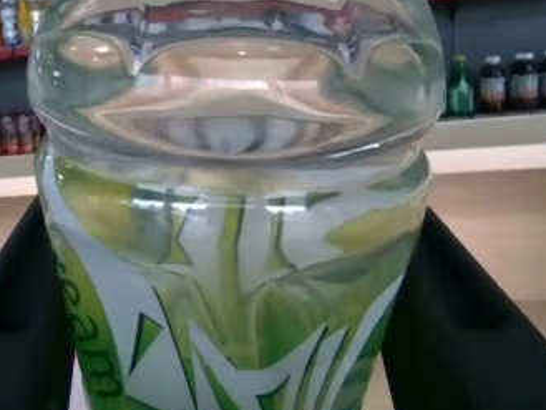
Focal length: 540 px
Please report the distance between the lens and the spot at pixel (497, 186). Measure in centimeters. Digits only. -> 53.5
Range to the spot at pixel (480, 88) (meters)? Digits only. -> 1.795
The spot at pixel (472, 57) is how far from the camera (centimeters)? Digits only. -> 186.1
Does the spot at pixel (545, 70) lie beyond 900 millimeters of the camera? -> yes
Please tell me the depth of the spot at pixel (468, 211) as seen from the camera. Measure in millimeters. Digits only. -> 547
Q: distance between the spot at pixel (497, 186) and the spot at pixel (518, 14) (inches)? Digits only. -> 57.7
